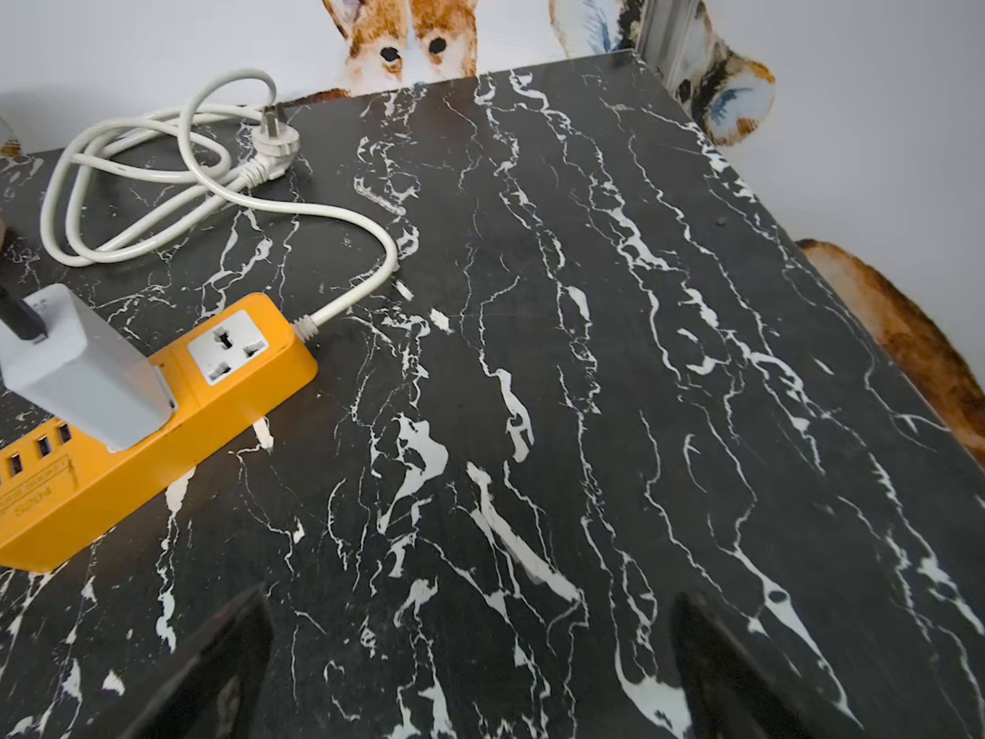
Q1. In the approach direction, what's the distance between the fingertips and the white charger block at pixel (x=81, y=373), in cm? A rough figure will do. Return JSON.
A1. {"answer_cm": 8}

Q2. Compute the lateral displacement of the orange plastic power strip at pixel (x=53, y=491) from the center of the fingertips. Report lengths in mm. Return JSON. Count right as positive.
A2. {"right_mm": -190}

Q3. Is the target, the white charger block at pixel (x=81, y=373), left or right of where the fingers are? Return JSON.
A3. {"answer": "left"}

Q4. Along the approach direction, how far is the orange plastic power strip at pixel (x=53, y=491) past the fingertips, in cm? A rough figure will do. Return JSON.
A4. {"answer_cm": 8}

